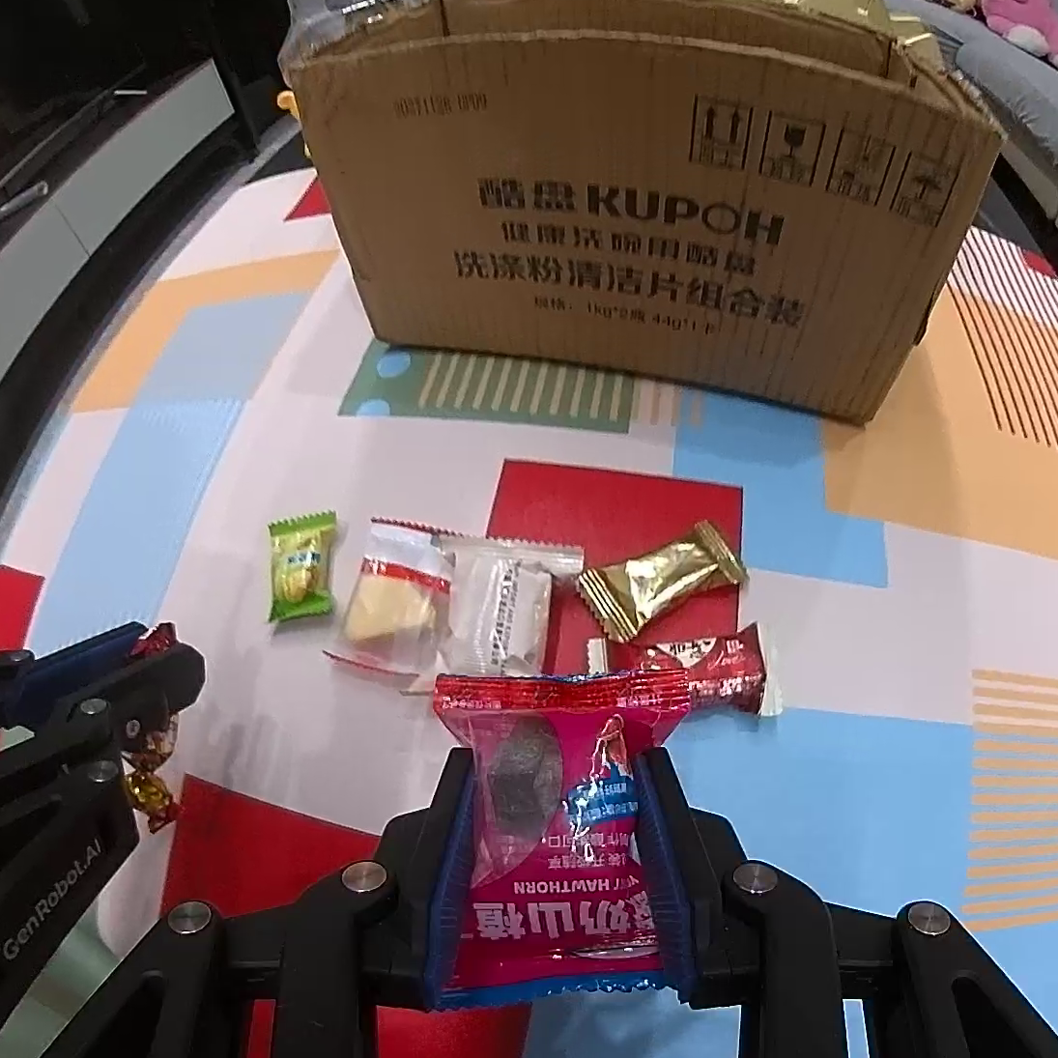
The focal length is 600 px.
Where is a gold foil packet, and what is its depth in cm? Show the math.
Location: (659, 578)
Edge pixels: (592, 612), (727, 543)
Span in pixels = sqrt((727 - 592)^2 + (612 - 543)^2) = 152 px
True span: about 5.5 cm
Depth = focal length * true span / span in pixels = 600 * 5.5 / 152 = 21.7 cm
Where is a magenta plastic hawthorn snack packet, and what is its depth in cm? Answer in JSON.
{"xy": [557, 867], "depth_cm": 9.5}
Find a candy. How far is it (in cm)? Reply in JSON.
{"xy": [152, 790], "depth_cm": 13.9}
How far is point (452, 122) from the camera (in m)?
0.141
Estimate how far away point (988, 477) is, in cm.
21.9
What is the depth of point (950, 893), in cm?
16.1
